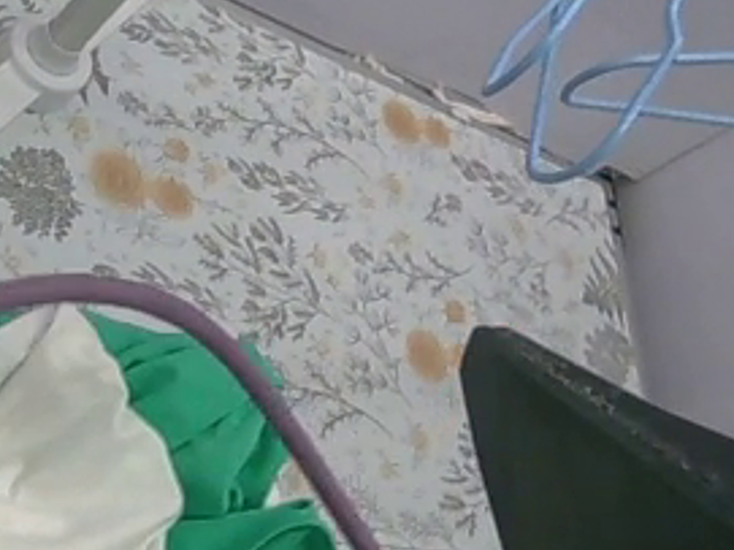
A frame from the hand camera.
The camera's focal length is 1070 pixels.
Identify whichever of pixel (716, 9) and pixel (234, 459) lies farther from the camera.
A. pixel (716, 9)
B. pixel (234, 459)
A.
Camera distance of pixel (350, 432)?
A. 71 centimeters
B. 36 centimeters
A.
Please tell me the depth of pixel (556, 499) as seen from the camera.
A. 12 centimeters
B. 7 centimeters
A.
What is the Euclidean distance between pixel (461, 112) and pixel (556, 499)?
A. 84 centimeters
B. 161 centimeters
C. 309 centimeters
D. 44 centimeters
A.
